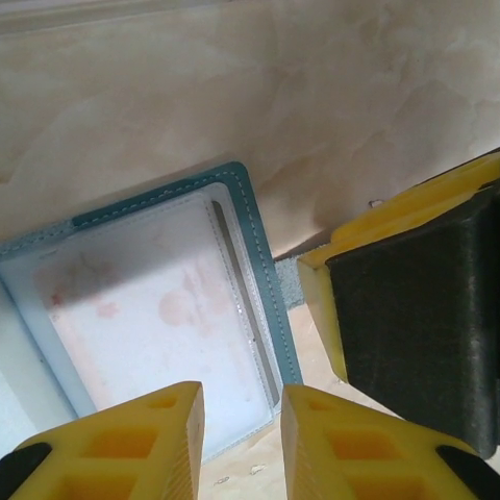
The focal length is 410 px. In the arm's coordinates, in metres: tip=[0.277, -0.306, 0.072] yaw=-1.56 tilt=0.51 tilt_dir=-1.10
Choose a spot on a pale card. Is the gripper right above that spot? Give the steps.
Pale card: at (154, 324)
Where the gripper would land: (179, 327)
Offset right in the picture ≈ -0.008 m
Offset up in the picture ≈ 0.002 m
Picture right, in the arm's axes = (cos(yaw), sin(yaw)) = (cos(-1.56), sin(-1.56)) = (0.011, -1.000)
Picture up, in the arm's axes = (-sin(yaw), cos(yaw)) = (1.000, 0.011)
Move = offset right × picture right + offset up × picture up = -0.008 × (0.011, -1.000) + 0.002 × (1.000, 0.011) = (0.002, 0.008) m
New position = tip + move = (0.277, -0.306) + (0.002, 0.008) = (0.279, -0.298) m
Length of the move = √(0.002² + 0.008²) = 0.008 m
Lined up (within 0.02 m)? 0.008 < 0.02, so yes
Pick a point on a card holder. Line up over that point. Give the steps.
Card holder: at (251, 241)
Where the gripper would land: (179, 327)
Offset right in the picture ≈ 0.027 m
Offset up in the picture ≈ 0.026 m
Picture right, in the arm's axes = (cos(yaw), sin(yaw)) = (cos(-1.56), sin(-1.56)) = (0.011, -1.000)
Picture up, in the arm's axes = (-sin(yaw), cos(yaw)) = (1.000, 0.011)
Move = offset right × picture right + offset up × picture up = 0.027 × (0.011, -1.000) + 0.026 × (1.000, 0.011) = (0.026, -0.027) m
New position = tip + move = (0.277, -0.306) + (0.026, -0.027) = (0.303, -0.333) m
Length of the move = √(0.026² + (-0.027)²) = 0.037 m
Lined up before the move (within 0.02 m)? 0.037 ≥ 0.02, so no
